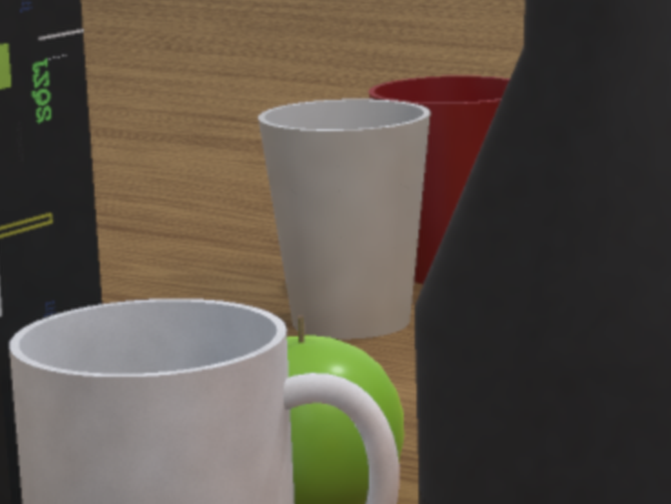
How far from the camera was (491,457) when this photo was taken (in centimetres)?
38.7

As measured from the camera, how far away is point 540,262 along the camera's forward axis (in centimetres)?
38.0

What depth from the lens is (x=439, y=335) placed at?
393mm

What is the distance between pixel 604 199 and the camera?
1.239ft

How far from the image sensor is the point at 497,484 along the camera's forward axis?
15.25 inches

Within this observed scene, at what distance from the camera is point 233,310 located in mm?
730

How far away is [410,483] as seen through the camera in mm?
848

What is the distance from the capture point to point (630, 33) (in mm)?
381

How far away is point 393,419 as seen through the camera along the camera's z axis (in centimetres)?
79.2
